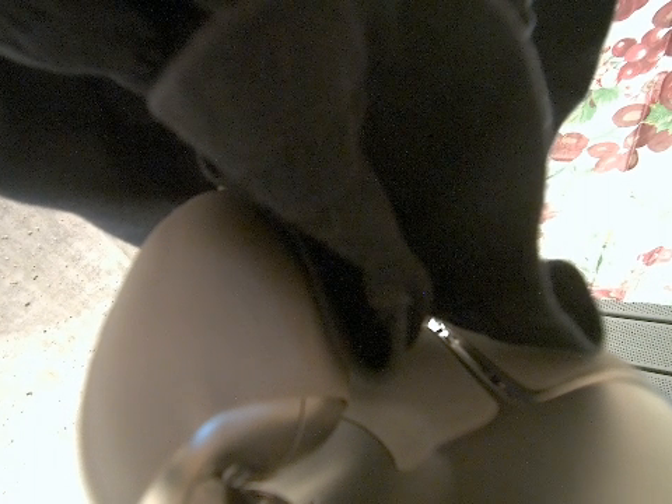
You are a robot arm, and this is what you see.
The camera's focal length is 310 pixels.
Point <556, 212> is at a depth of 54.9 cm.
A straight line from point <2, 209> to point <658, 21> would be 104.3 cm long.
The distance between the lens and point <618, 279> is 59.0 cm.
